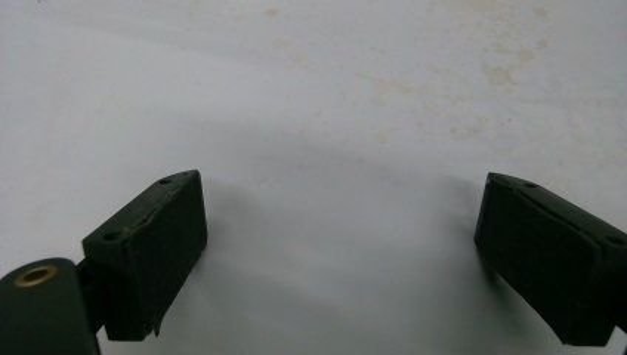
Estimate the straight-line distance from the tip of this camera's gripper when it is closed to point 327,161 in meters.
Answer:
0.013

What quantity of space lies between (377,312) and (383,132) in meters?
0.064

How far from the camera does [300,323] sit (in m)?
0.092

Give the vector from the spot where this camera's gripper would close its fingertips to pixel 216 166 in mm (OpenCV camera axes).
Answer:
(-43, -10, 2)

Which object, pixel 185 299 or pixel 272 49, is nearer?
pixel 185 299

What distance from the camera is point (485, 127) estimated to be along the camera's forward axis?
12.4 cm

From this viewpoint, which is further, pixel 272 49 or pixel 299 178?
pixel 272 49

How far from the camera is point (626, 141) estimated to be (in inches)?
4.80

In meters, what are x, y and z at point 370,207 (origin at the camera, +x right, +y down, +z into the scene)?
(0.019, 0.010, 0.108)

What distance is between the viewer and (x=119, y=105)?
0.125 m

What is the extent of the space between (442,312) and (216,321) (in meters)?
0.066

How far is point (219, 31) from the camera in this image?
0.144 meters

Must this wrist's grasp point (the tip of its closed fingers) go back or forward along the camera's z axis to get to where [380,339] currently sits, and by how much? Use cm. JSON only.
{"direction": "back", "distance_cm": 2.2}

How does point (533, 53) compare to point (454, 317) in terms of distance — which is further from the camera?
point (533, 53)

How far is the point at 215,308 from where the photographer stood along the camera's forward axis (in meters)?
0.093

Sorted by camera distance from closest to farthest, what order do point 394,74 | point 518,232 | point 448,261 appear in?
point 518,232
point 448,261
point 394,74

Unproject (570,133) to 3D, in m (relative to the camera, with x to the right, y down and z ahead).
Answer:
(0.099, -0.017, 0.123)

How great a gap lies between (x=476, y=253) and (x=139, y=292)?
0.310 feet

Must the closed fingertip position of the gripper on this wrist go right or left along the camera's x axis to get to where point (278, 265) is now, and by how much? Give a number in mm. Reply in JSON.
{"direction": "left", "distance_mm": 19}

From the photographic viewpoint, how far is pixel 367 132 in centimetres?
12.2

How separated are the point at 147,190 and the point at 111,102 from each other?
0.075m

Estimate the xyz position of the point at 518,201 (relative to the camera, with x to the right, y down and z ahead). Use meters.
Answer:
(0.049, 0.006, 0.077)

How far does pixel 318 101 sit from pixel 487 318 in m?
0.093

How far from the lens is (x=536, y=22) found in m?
0.151

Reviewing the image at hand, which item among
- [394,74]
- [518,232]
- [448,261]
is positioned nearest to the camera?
[518,232]

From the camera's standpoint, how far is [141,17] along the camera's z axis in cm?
14.8

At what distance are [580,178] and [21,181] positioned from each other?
197mm
